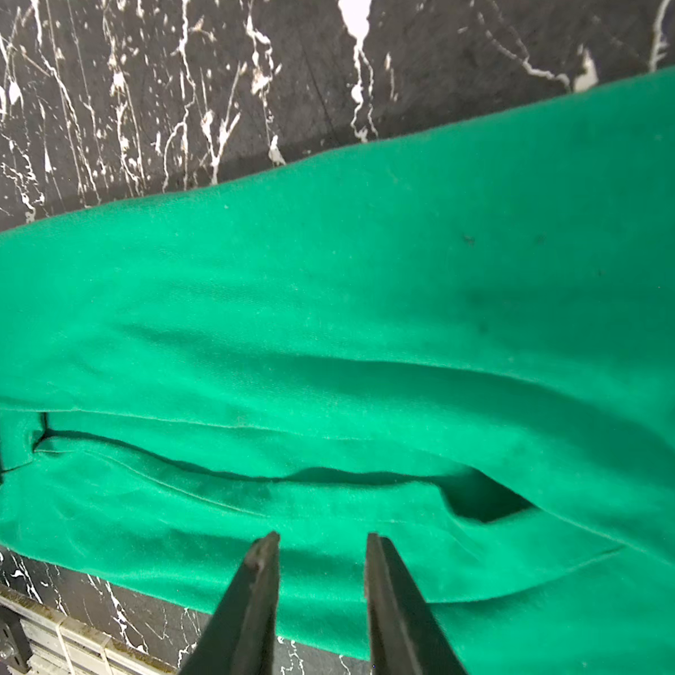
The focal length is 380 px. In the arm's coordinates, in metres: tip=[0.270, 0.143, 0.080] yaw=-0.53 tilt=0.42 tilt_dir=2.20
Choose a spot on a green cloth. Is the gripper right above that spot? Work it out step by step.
Green cloth: at (551, 301)
Spot straight below the gripper: (384, 432)
Error right in the picture ≈ 0.051 m
Error up in the picture ≈ 0.052 m
Picture right, in the arm's axes = (cos(yaw), sin(yaw)) = (cos(-0.53), sin(-0.53)) = (0.863, -0.506)
Picture up, in the arm's axes = (-sin(yaw), cos(yaw)) = (0.506, 0.863)
Move = error right × picture right + error up × picture up = 0.051 × (0.863, -0.506) + 0.052 × (0.506, 0.863) = (0.070, 0.019) m
New position = tip + move = (0.270, 0.143) + (0.070, 0.019) = (0.340, 0.162) m
Distance to move = √(0.070² + 0.019²) = 0.073 m
Lined up (within 0.02 m)? 0.073 ≥ 0.02, so no
